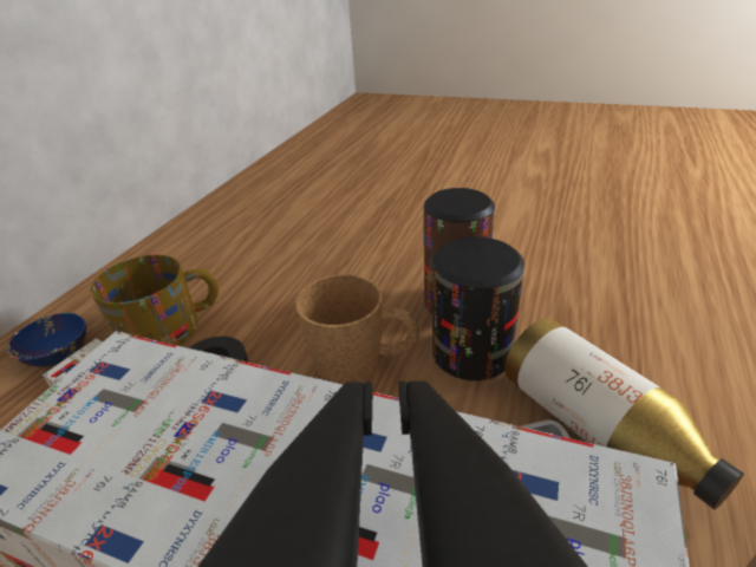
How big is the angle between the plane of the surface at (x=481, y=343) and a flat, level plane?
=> 90°
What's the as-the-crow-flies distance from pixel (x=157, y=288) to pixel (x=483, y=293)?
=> 36.0 cm
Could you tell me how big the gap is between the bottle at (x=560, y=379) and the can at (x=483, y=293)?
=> 1.3 cm
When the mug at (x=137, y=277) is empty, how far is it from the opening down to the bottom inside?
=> 6.2 cm
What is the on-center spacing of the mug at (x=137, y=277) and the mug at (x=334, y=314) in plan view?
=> 21.1 cm
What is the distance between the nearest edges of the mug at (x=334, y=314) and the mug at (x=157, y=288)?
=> 12.3 cm
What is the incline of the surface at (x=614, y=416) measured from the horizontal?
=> 49°
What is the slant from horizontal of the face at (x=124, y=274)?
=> 89°
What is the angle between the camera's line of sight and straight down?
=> 55°
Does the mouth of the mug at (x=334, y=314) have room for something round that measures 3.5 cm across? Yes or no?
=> yes
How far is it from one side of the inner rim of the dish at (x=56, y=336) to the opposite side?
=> 6.8 cm
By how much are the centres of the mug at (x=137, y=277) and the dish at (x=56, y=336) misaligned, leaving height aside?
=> 10.3 cm
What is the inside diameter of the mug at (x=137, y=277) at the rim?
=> 8.1 cm
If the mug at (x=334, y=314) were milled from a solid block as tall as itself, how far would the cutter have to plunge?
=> 6.8 cm
